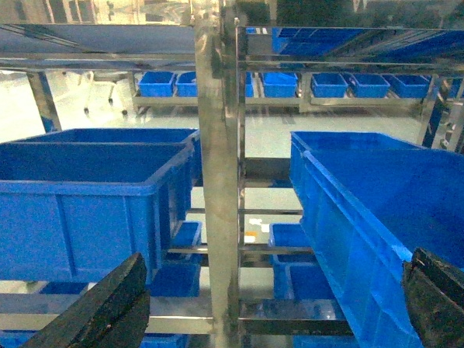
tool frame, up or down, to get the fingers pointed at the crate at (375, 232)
You'd move down.
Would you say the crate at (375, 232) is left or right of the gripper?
Pretty sure it's right.
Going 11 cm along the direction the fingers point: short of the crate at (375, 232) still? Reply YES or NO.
YES
